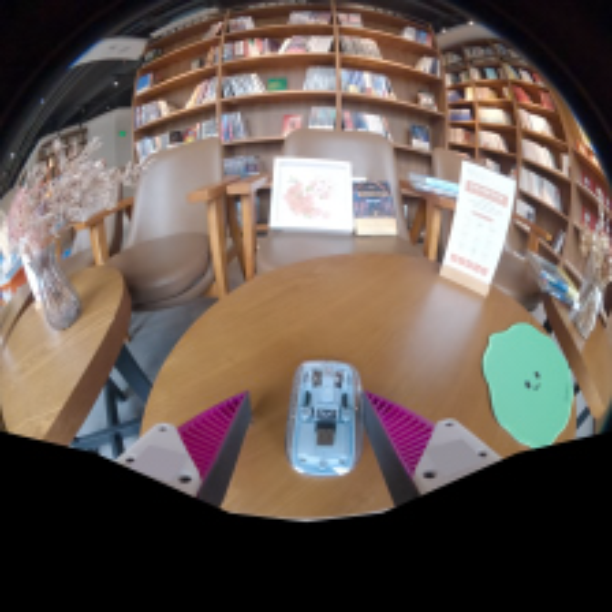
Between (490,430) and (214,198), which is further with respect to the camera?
(214,198)

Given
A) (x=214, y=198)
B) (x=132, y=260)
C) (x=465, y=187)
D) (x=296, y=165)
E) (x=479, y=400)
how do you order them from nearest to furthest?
(x=479, y=400), (x=465, y=187), (x=214, y=198), (x=132, y=260), (x=296, y=165)

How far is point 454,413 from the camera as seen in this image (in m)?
0.182

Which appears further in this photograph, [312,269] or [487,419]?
[312,269]

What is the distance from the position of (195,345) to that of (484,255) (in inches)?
18.46

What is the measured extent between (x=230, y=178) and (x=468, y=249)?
78.2 centimetres

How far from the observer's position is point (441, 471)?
61mm

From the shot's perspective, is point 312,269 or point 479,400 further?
point 312,269

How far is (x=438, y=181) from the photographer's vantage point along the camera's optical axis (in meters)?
0.562

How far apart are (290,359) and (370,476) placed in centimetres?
14.2

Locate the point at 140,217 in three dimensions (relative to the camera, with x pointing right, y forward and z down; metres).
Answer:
(-0.744, 0.826, -0.395)

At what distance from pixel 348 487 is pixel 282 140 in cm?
212.8

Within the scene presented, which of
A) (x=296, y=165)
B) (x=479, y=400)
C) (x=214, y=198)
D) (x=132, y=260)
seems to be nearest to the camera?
(x=479, y=400)

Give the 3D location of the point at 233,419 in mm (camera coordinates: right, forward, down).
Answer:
(-40, 118, 64)

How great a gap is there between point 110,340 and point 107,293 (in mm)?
139

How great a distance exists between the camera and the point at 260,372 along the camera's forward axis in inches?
9.06

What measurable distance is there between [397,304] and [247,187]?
508mm

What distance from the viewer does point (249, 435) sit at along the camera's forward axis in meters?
0.176

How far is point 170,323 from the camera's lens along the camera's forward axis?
111.3 cm

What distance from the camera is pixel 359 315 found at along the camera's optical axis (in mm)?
303

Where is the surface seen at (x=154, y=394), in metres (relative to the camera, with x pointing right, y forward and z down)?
(-0.157, 0.197, 0.093)

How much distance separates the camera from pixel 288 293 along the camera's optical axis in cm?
34.1

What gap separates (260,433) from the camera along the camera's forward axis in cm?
17.9
